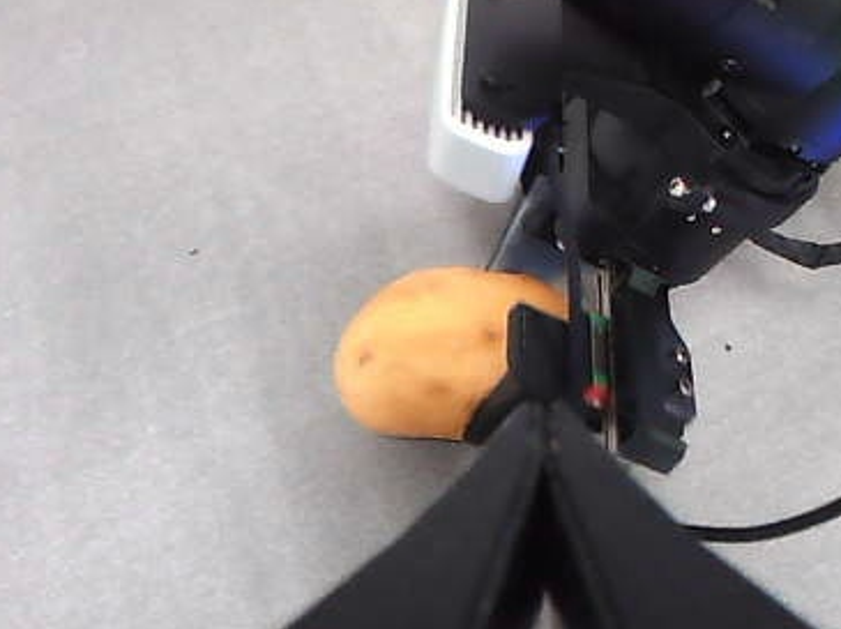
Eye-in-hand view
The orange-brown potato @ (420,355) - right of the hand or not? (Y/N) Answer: N
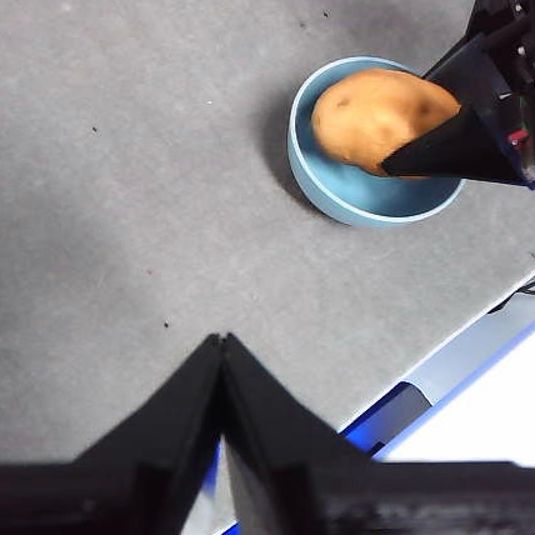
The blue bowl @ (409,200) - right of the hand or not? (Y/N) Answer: Y
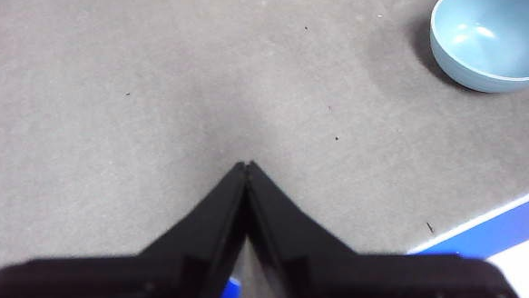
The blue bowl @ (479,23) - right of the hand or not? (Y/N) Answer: Y
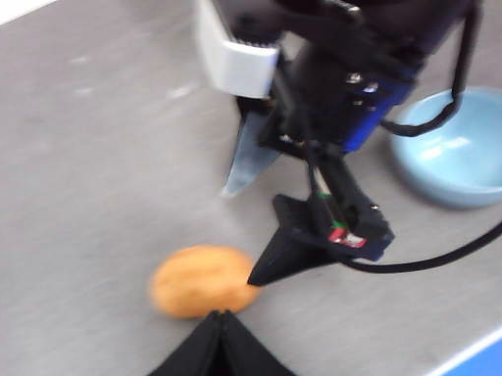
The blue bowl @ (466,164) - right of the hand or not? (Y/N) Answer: Y
